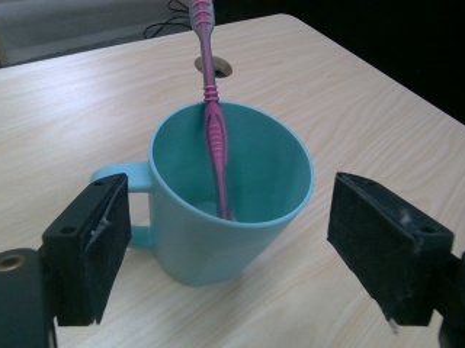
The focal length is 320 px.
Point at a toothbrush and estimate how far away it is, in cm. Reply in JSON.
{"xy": [218, 129], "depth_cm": 18.6}
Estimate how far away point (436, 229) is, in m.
0.068
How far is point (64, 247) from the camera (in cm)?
6.7
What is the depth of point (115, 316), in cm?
19.8
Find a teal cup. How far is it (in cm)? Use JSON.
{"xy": [204, 245], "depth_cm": 15.8}
